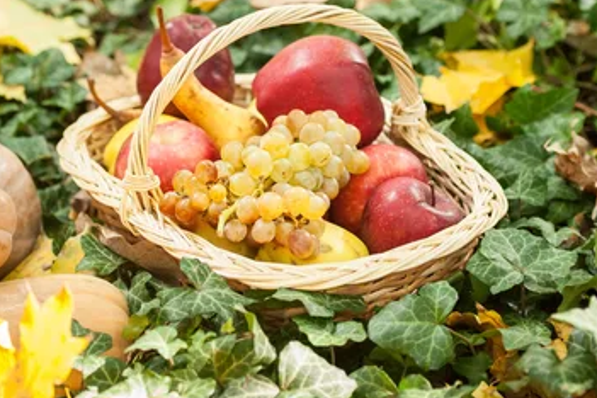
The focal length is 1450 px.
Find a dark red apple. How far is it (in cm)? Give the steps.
Location: (322, 84)
Endpoints: (261, 68), (380, 99)
Size in the image = √((380 - 261)² + (99 - 68)²) = 123 px
Real size ≈ 8.7 cm
Distance = focal length · real size / size in the image = 1450 · 8.7 / 123 = 102.6 cm
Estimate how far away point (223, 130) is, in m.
1.021
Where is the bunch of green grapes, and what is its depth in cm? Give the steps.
Location: (272, 182)
Endpoints: (176, 220), (358, 150)
Size in the image = √((358 - 176)² + (220 - 150)²) = 195 px
Real size ≈ 12.8 cm
Distance = focal length · real size / size in the image = 1450 · 12.8 / 195 = 95.2 cm
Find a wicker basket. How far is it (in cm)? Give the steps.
Location: (262, 274)
Endpoints: (62, 159), (504, 199)
Size in the image = √((504 - 62)² + (199 - 159)²) = 444 px
Real size ≈ 28.9 cm
Distance = focal length · real size / size in the image = 1450 · 28.9 / 444 = 94.4 cm
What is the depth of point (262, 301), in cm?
91.0
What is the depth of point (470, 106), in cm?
114.8
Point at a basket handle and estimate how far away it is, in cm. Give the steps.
Location: (240, 31)
Endpoints: (135, 133), (386, 31)
Size in the image = √((386 - 135)² + (133 - 31)²) = 271 px
Real size ≈ 17.6 cm
Distance = focal length · real size / size in the image = 1450 · 17.6 / 271 = 94.2 cm
